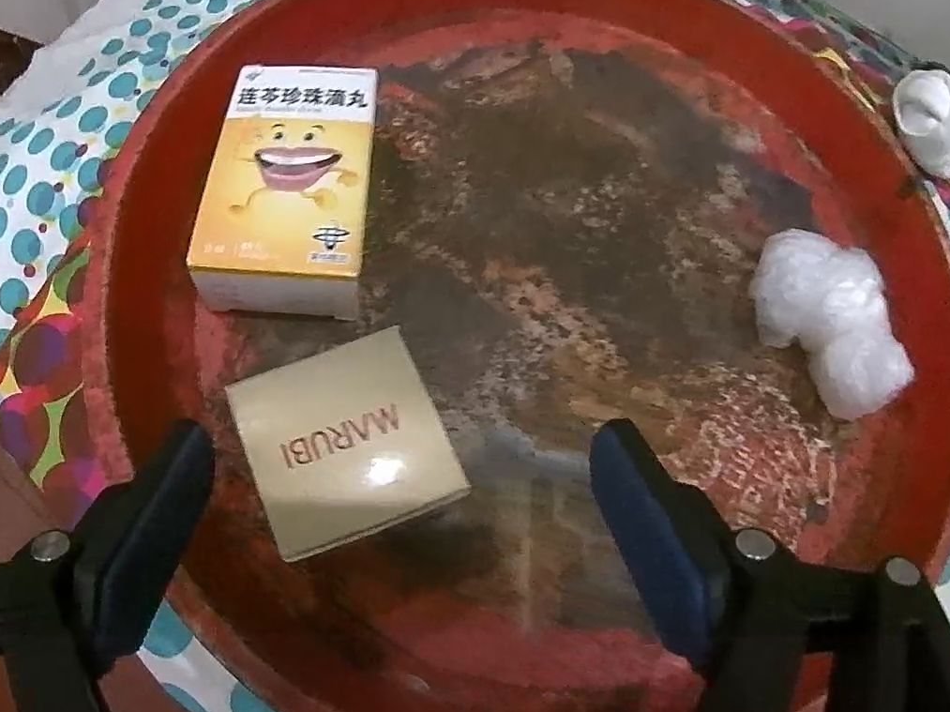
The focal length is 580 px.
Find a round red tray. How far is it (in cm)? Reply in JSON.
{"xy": [595, 143], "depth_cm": 22.5}
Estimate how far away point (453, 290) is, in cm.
19.1
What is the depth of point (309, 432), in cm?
12.3
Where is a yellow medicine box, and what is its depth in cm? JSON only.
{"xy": [277, 240], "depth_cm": 16.3}
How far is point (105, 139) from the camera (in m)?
0.35
